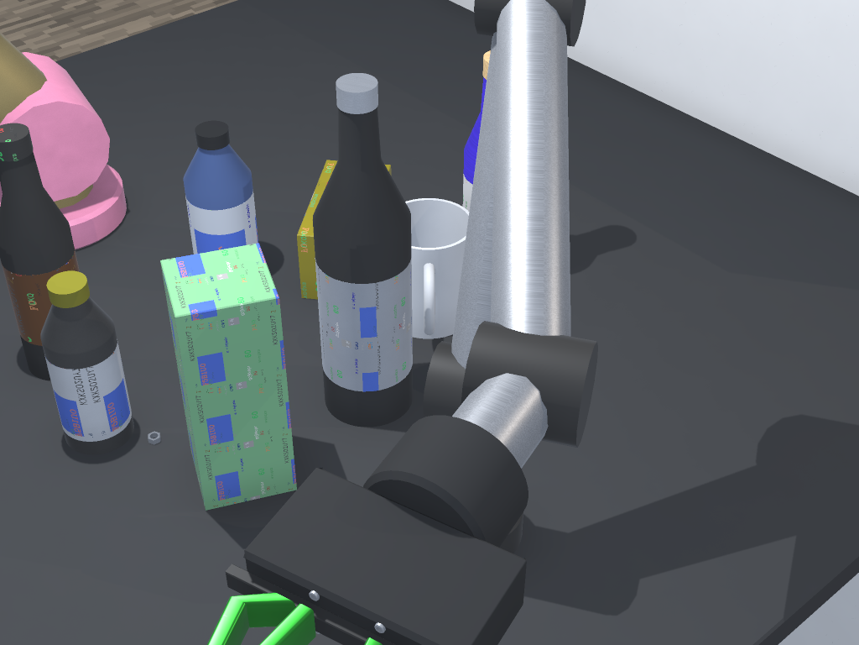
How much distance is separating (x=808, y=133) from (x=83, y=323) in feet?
2.634

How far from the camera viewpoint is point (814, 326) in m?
1.167

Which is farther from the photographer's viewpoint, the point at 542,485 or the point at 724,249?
the point at 724,249

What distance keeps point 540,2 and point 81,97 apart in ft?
1.958

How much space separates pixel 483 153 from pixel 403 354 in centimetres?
25.5

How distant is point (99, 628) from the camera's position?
89.7cm

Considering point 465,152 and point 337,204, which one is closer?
point 337,204

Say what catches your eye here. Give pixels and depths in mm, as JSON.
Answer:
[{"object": "bottle", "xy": [219, 193], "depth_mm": 1131}]

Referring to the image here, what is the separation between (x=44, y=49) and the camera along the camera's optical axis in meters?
3.652

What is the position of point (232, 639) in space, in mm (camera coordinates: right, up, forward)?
(-86, -138, 549)

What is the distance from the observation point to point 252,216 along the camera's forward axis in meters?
1.171

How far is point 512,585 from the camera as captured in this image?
558mm

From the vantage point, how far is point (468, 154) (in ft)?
3.716

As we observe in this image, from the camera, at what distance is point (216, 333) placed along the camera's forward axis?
2.903 ft

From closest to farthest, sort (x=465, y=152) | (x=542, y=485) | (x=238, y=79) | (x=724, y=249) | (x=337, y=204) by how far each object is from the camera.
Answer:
1. (x=337, y=204)
2. (x=542, y=485)
3. (x=465, y=152)
4. (x=724, y=249)
5. (x=238, y=79)

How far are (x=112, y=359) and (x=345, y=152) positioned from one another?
0.252 metres

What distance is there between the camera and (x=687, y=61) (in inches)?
56.81

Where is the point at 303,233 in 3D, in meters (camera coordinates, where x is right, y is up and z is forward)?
(-0.115, 0.081, 1.154)
